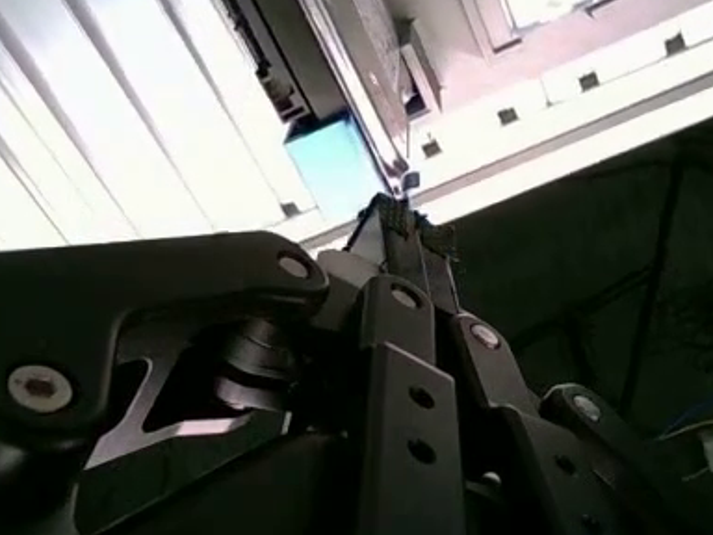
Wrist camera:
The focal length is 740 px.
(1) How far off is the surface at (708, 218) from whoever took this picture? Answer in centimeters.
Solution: In camera coordinates, the surface at (708, 218) has a depth of 124.8 centimeters.
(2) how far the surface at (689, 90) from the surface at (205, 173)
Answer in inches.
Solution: The surface at (689, 90) and the surface at (205, 173) sit about 9.4 inches from each other.
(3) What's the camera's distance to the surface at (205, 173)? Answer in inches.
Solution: The surface at (205, 173) sits 15.0 inches from the camera.
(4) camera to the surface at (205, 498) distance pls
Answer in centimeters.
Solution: The z-distance from the camera to the surface at (205, 498) is 7.3 centimeters.
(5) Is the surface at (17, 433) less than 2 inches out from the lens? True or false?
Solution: false
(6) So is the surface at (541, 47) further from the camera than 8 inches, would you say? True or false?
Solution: true
